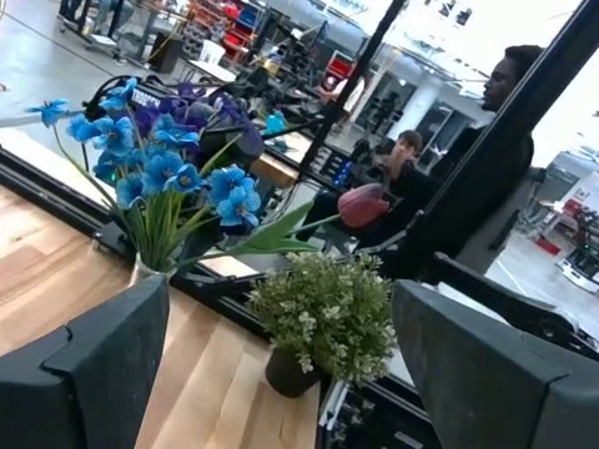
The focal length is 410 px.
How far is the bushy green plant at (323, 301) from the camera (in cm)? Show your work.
Actual size ≈ 13.5 cm
Opposite edges: (319, 365), (326, 256)
Apparent size = sqrt((326 - 319)^2 + (365 - 256)^2) = 109 px
Depth = focal length * actual size / apparent size = 410 * 13.5 / 109 = 50.8 cm
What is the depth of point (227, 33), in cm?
458.0
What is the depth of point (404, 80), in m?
4.312
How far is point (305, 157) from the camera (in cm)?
176.5
